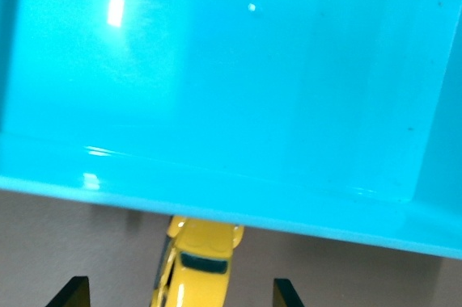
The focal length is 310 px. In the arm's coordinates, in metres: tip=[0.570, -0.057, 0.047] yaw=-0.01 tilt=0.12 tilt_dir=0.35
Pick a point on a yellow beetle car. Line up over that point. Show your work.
Yellow beetle car: pixel (192, 275)
Spot straight below the gripper: (182, 269)
Offset right in the picture ≈ 0.006 m
Offset up in the picture ≈ -0.004 m
Picture right, in the arm's axes = (cos(yaw), sin(yaw)) = (cos(-0.01), sin(-0.01)) = (1.000, -0.010)
Picture up, in the arm's axes = (-sin(yaw), cos(yaw)) = (0.010, 1.000)
Move = offset right × picture right + offset up × picture up = 0.006 × (1.000, -0.010) + (-0.004) × (0.010, 1.000) = (0.006, -0.004) m
New position = tip + move = (0.570, -0.057) + (0.006, -0.004) = (0.576, -0.061) m
Distance to move = √(0.006² + (-0.004)²) = 0.007 m
Lined up before moving (within 0.02 m)? 0.007 < 0.02, so yes
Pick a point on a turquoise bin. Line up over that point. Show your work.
Turquoise bin: pixel (292, 105)
Spot straight below the gripper: (182, 269)
Offset right in the picture ≈ 0.079 m
Offset up in the picture ≈ 0.101 m
Picture right, in the arm's axes = (cos(yaw), sin(yaw)) = (cos(-0.01), sin(-0.01)) = (1.000, -0.010)
Picture up, in the arm's axes = (-sin(yaw), cos(yaw)) = (0.010, 1.000)
Move = offset right × picture right + offset up × picture up = 0.079 × (1.000, -0.010) + 0.101 × (0.010, 1.000) = (0.080, 0.100) m
New position = tip + move = (0.570, -0.057) + (0.080, 0.100) = (0.650, 0.043) m
Distance to move = √(0.080² + 0.100²) = 0.128 m
Lined up before moving (within 0.02 m)? 0.128 ≥ 0.02, so no
